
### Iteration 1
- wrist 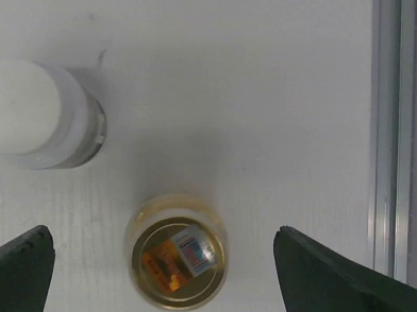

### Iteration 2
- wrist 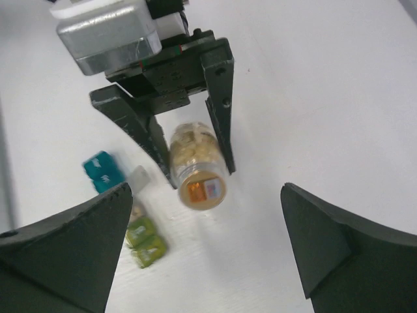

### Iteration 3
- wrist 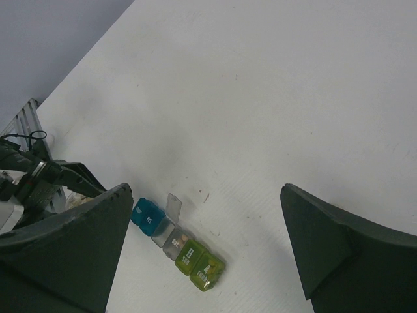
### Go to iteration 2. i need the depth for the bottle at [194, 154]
211 millimeters

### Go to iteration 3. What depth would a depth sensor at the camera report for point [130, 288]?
381 millimeters

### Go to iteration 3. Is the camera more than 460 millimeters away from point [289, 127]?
no

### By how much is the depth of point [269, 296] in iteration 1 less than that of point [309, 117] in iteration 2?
133 millimeters

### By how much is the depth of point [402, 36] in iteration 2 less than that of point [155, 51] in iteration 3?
160 millimeters

